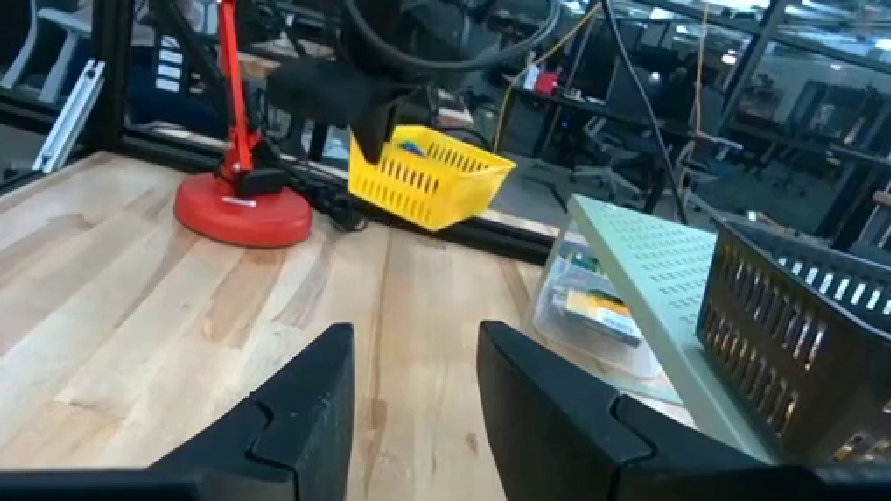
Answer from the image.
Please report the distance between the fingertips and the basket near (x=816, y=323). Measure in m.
0.14 meters
